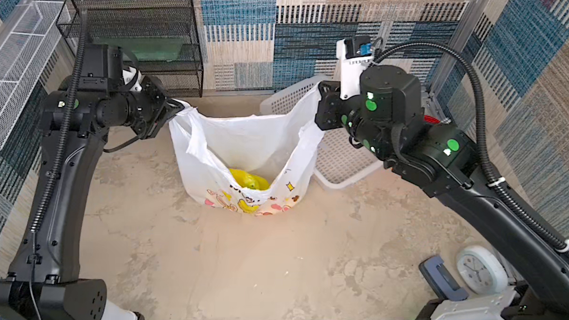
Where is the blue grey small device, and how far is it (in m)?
(429, 265), 0.840 m
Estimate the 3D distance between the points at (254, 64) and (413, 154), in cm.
81.8
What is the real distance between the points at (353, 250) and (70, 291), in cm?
68.2
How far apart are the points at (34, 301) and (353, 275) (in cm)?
68.9
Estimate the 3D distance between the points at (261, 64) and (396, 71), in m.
0.769
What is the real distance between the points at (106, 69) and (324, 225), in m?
0.665
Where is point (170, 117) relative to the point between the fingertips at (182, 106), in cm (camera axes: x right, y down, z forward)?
-1.2, 2.3, -5.3
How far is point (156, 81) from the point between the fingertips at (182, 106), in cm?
9.8
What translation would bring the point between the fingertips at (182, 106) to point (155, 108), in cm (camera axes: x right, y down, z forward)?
-2.7, 1.0, -9.8
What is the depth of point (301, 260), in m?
0.875
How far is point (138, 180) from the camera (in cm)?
102.1
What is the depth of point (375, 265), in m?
0.866
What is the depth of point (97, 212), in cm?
95.8
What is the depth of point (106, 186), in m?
1.018
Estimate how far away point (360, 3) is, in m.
1.032
